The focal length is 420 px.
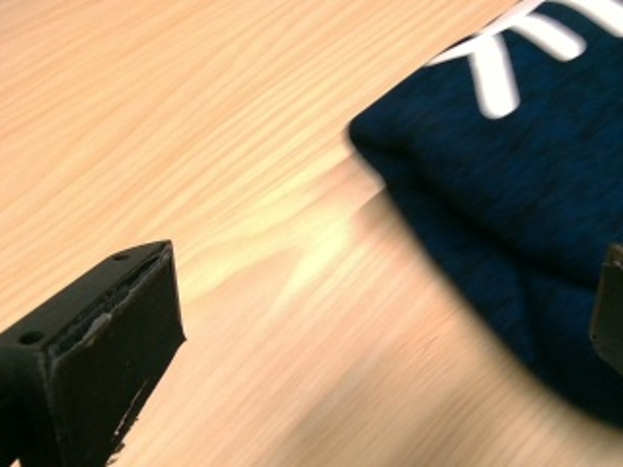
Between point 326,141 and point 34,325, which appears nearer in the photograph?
point 34,325

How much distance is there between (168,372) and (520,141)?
147 millimetres

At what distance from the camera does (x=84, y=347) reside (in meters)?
0.064

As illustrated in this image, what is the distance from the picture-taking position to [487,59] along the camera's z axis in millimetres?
163

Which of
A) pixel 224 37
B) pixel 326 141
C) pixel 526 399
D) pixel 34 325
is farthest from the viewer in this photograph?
pixel 224 37

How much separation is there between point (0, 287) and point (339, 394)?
0.147 m

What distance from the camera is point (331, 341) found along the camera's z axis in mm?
146

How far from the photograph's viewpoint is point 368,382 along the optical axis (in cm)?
13.7

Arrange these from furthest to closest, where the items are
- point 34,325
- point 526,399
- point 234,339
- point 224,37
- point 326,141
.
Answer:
point 224,37, point 326,141, point 234,339, point 526,399, point 34,325

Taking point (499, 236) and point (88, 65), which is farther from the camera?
point (88, 65)

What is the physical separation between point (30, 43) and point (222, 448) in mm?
278

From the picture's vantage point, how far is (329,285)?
0.516 feet

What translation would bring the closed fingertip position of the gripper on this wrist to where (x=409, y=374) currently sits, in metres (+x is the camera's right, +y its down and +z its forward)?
(0.013, 0.039, 0.024)

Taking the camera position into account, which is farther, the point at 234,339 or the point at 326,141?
the point at 326,141

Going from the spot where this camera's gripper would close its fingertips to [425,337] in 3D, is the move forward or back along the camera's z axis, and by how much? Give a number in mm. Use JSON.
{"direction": "forward", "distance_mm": 29}

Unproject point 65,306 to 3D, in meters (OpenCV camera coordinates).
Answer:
(-0.038, 0.011, 0.068)

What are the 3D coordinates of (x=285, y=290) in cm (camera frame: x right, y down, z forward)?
(-0.9, 2.1, 15.9)

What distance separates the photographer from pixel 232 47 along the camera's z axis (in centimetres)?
24.2

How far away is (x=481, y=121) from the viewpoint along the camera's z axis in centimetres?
15.0

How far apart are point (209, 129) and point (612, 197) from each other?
0.172m

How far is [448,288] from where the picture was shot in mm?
148

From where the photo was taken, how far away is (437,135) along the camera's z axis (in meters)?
0.153

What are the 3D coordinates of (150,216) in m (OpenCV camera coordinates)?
(-0.069, -0.007, 0.189)

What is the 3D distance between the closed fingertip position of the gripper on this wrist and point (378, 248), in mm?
50

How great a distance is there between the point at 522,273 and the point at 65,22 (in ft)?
1.027

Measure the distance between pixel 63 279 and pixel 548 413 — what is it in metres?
0.185

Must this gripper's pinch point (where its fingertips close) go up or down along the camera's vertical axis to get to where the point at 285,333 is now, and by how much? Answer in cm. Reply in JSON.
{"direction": "down", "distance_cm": 2.8}
